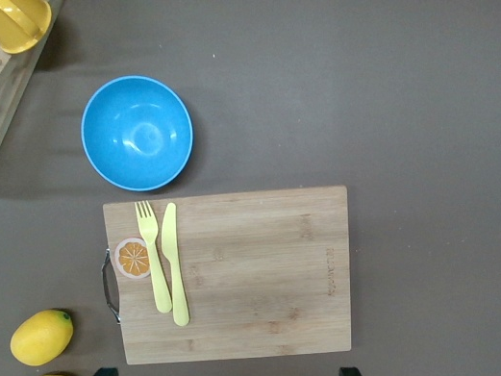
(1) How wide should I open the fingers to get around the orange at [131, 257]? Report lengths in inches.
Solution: 1.9 inches.
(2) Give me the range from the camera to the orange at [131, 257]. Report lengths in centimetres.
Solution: 51.1 centimetres.
